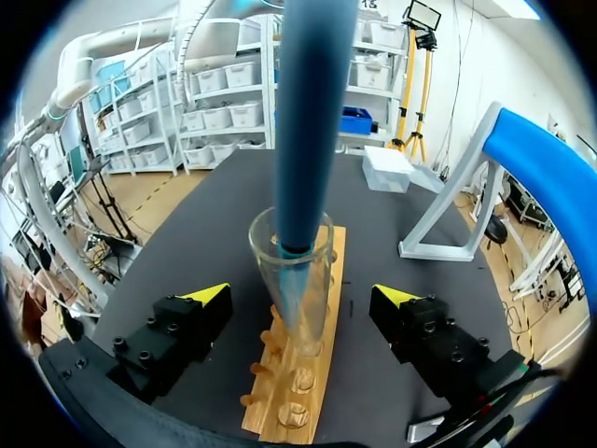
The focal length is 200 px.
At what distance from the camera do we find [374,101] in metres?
1.786

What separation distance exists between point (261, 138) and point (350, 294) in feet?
6.856

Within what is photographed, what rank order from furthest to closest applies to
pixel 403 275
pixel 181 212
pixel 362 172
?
pixel 362 172, pixel 181 212, pixel 403 275

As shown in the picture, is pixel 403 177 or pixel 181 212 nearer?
pixel 181 212

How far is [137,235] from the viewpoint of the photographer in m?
1.366

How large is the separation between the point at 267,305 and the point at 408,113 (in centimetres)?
231.7

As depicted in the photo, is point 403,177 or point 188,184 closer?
point 403,177

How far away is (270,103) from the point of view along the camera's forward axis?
1529mm

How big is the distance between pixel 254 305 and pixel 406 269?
0.761ft

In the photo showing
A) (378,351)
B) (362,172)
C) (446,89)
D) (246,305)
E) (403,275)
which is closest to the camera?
(378,351)

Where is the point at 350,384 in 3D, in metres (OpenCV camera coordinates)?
(0.052, 0.182, 0.153)

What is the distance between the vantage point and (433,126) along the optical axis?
5.792ft

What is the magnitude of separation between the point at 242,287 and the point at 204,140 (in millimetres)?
2485

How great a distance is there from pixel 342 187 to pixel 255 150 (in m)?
0.355

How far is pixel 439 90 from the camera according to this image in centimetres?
145.8

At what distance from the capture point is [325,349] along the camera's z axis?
122 millimetres

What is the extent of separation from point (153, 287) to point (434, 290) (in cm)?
44.0

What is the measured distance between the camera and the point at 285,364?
0.369 feet

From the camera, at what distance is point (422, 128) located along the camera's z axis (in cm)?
182.6

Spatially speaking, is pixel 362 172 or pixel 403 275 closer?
pixel 403 275

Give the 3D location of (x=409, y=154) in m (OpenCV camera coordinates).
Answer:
(1.232, -0.725, 1.936)

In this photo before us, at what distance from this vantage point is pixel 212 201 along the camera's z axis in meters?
0.411

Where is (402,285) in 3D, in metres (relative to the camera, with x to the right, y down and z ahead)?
(0.147, 0.099, 0.251)
